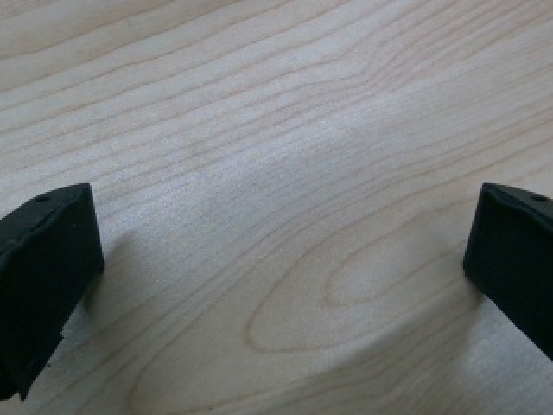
What's the camera depth reading for the point at (206,223)?
Options: 102 millimetres | 61 millimetres | 172 millimetres | 290 millimetres
102 millimetres
What depth would a depth sensor at the camera report for the point at (66,222)?
Options: 71 millimetres | 39 millimetres
71 millimetres
Is the point at (149,320) less than 50 millimetres out from the lens?
Options: Yes | No
No
Tell me whether the point at (241,322) is closer to the camera than the point at (2,236).
Options: No | Yes
No
Is the point at (280,218) more distant from the camera than 200 millimetres?
Options: Yes | No
No
The point at (177,229) — depth?
Options: 154 millimetres | 101 millimetres
101 millimetres
